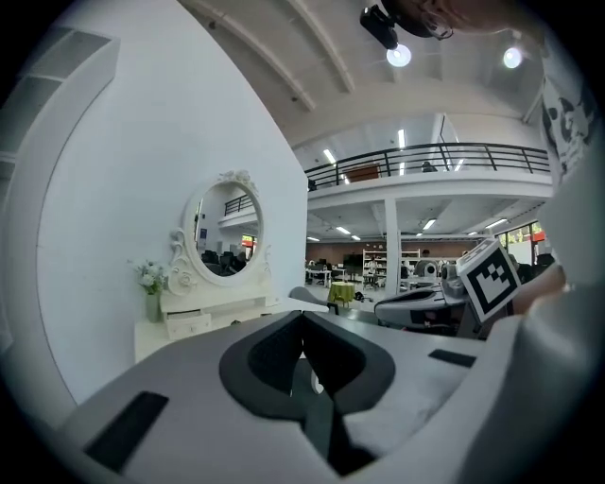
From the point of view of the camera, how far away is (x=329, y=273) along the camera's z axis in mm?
6318

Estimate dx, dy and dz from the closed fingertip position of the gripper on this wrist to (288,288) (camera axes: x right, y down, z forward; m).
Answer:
(-0.122, 0.368, 1.143)

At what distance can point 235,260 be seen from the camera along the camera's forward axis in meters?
0.859

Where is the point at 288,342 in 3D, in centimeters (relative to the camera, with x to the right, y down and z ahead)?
(-0.9, 6.9, 8.6)

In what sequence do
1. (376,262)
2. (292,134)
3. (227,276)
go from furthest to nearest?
(376,262)
(292,134)
(227,276)

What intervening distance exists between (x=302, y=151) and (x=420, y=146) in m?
3.976

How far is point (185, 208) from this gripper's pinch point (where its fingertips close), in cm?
79.2

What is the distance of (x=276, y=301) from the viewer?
0.905 metres

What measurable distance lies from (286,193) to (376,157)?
3534 millimetres

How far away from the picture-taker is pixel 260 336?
6.9 centimetres

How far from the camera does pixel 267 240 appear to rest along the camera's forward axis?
1.027 meters

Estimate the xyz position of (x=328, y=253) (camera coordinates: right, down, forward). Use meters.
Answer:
(1.306, 0.560, 6.812)

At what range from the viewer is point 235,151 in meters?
0.809

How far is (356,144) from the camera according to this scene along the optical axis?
437.9cm

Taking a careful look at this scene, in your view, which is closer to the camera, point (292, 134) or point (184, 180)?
point (184, 180)

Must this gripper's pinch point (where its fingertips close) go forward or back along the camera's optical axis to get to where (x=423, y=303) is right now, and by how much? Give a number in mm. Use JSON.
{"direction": "forward", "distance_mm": 27}

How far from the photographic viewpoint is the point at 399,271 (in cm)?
240.6

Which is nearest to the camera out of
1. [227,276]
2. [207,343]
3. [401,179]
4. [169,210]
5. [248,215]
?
[207,343]

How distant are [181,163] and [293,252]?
1077mm

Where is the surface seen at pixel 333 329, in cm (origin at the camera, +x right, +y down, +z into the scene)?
(1.9, 5.3, 7.8)

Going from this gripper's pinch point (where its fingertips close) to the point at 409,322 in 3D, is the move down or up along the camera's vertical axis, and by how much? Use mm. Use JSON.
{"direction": "down", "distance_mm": 46}

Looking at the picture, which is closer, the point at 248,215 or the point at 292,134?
the point at 248,215

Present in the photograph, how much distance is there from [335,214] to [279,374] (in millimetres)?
4441

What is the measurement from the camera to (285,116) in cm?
394.0

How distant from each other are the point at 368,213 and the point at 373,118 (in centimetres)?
292.0

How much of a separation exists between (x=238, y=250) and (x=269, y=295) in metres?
0.355
